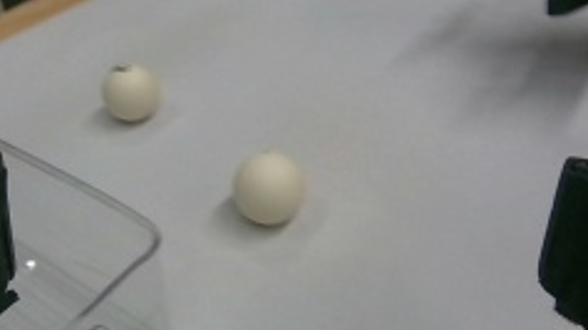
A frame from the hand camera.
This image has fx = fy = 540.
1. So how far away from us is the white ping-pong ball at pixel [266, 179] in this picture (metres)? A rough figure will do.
0.28 metres
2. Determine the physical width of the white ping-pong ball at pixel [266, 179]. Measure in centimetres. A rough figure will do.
4 centimetres
